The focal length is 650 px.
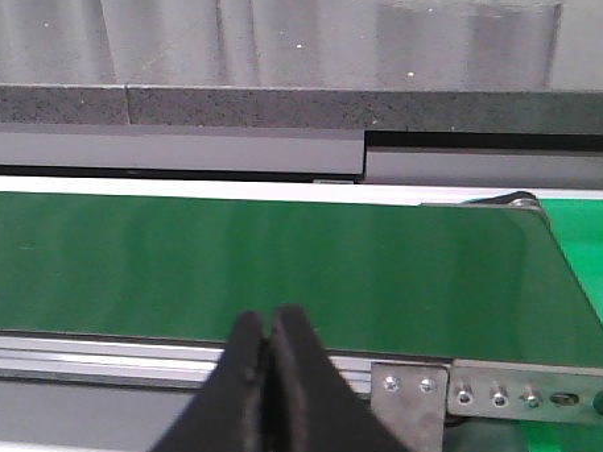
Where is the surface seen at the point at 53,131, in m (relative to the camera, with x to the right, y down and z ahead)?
(-0.243, -0.093, 0.622)

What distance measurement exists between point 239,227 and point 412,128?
0.799 ft

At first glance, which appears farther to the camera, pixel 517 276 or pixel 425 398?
pixel 517 276

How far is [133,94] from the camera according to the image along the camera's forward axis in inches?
23.04

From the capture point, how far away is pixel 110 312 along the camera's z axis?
32.5 cm

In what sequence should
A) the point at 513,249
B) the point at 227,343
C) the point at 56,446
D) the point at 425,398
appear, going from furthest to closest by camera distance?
the point at 513,249 → the point at 56,446 → the point at 425,398 → the point at 227,343

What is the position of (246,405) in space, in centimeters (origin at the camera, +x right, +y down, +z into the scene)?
(-0.7, 2.2, 8.3)

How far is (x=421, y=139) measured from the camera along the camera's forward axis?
0.611 m

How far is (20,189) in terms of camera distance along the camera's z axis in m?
0.597

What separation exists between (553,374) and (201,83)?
16.02 inches

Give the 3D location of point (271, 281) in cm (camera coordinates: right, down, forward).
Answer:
(-1.6, 3.0, 35.2)

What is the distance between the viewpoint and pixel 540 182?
62.1cm

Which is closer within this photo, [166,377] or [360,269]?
[166,377]

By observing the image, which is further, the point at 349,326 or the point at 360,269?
the point at 360,269

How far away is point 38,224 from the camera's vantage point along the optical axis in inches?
15.93

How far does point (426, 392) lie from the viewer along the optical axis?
302 mm

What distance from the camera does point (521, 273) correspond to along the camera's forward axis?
0.360 m

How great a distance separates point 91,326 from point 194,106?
0.315 meters

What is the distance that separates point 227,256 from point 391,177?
294 millimetres

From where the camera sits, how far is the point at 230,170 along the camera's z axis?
0.635 metres

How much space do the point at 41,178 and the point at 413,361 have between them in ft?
1.518

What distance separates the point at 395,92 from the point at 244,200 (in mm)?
208

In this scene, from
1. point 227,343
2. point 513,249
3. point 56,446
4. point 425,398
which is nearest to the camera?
point 227,343
